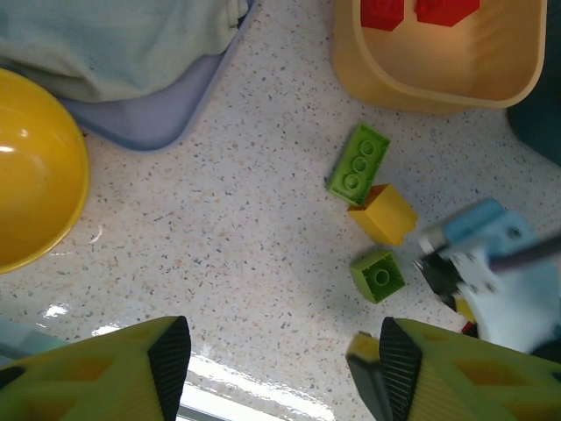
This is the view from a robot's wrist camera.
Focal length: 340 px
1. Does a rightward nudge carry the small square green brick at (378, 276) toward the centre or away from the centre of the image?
away from the centre
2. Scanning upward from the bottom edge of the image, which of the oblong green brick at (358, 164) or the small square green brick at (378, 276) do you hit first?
the small square green brick
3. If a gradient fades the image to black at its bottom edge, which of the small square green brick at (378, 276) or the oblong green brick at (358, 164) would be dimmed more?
the small square green brick
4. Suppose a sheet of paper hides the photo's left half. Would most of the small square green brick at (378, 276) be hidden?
no
